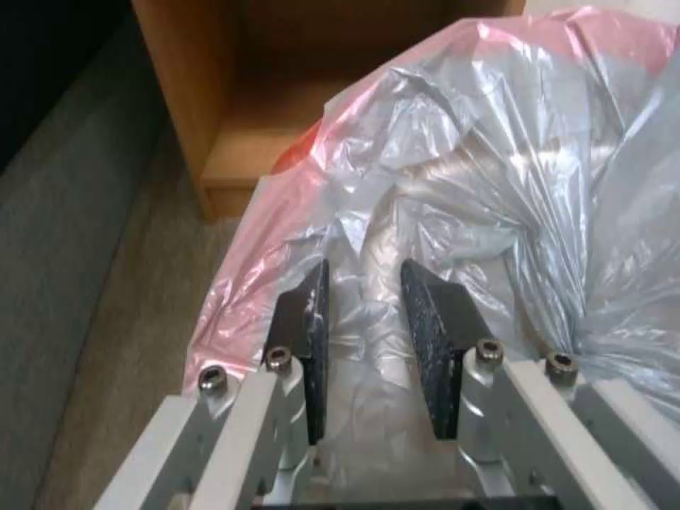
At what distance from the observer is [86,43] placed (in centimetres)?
41.4

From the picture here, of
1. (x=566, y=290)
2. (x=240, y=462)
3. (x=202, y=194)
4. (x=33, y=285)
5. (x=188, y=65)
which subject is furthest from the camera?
(x=202, y=194)

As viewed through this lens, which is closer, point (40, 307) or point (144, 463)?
point (144, 463)

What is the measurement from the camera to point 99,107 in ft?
1.50

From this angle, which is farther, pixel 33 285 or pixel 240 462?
pixel 33 285

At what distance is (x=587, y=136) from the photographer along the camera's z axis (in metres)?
0.15

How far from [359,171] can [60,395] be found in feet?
1.42

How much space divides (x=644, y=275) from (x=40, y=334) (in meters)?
0.50

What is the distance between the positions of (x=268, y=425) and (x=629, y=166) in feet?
0.55

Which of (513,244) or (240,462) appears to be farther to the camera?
(513,244)

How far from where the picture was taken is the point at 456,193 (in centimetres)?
15.6

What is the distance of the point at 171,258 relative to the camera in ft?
1.63

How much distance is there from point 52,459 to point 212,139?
0.35 metres

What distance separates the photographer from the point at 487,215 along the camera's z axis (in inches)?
6.07

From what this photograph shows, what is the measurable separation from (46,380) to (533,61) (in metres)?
0.49

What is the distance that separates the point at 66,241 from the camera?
1.329 feet

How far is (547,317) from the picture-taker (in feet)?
0.48

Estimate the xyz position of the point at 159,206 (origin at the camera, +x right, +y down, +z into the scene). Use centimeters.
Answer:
(-28.3, -6.2, 54.3)

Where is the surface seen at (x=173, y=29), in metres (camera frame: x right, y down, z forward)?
(-0.190, -0.197, 0.392)

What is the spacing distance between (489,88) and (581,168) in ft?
0.16

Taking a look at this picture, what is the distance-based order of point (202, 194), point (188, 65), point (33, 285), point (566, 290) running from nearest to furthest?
point (566, 290), point (33, 285), point (188, 65), point (202, 194)

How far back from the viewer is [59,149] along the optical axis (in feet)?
1.28

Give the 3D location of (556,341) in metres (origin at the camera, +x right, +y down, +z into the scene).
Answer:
(0.092, 0.026, 0.146)
